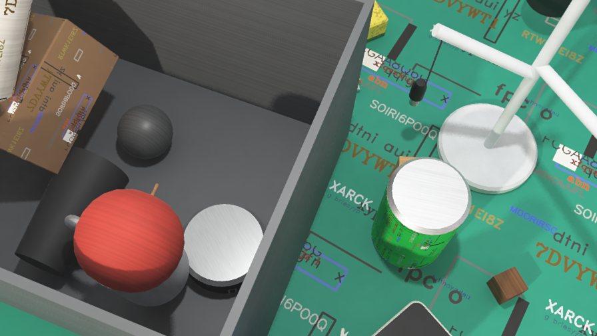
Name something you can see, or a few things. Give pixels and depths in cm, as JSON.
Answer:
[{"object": "can", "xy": [420, 212], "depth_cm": 52.8}, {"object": "box", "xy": [52, 91], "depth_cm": 56.2}, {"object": "cup", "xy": [63, 201], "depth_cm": 57.1}]

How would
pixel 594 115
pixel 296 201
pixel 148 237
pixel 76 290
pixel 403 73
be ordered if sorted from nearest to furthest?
pixel 148 237 → pixel 296 201 → pixel 594 115 → pixel 76 290 → pixel 403 73

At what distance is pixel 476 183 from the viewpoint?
2.121 ft

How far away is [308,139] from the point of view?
43.1cm

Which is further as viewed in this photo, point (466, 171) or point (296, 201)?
point (466, 171)

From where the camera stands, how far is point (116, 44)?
69.1 cm

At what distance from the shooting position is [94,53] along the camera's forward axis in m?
0.59

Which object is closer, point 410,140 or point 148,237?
point 148,237

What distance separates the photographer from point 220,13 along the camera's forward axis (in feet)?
1.86

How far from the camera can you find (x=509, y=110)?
0.59m

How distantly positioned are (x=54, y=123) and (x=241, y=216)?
19.4 cm

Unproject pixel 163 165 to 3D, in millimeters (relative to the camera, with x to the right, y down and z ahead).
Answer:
(-144, -2, 660)

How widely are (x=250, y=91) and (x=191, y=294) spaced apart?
22.4 cm

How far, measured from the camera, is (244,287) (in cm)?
38.5

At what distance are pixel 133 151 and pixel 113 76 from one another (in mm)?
127

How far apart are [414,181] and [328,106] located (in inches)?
5.41

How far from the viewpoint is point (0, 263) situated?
61.0 cm

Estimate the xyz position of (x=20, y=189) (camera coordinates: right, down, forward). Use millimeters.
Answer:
(-290, 22, 644)
